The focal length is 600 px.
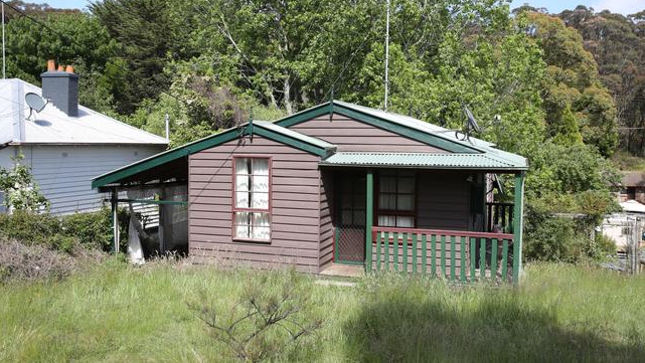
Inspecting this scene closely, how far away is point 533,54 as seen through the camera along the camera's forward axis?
74.1ft

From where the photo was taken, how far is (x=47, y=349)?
22.5 feet

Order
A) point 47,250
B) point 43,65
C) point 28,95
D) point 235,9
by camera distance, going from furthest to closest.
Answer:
point 43,65
point 235,9
point 28,95
point 47,250

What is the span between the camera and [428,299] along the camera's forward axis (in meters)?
8.60

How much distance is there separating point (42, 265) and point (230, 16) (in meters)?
22.4

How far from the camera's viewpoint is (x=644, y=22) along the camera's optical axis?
73520 millimetres

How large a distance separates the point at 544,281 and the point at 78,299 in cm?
770

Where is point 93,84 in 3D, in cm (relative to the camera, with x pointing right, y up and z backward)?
(-1336, 562, -3499)

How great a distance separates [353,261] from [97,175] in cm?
1075

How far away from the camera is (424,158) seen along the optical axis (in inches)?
456

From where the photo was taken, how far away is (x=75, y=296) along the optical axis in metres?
9.03

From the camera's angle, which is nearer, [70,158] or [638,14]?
[70,158]

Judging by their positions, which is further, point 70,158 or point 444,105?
point 444,105

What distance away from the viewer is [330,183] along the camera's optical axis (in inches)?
500

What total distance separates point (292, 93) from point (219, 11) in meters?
5.66

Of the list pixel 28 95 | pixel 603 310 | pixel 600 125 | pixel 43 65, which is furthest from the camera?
pixel 600 125

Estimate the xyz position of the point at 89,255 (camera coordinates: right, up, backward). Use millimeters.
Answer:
(-4977, -1587, -12817)

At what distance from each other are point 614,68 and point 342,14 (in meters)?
48.6

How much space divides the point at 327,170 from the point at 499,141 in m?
11.0

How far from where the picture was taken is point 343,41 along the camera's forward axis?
94.8 ft

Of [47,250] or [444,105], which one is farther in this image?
[444,105]

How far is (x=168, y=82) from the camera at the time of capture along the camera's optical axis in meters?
39.4

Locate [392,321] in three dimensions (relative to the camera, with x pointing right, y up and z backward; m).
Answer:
(0.91, -1.81, -7.77)
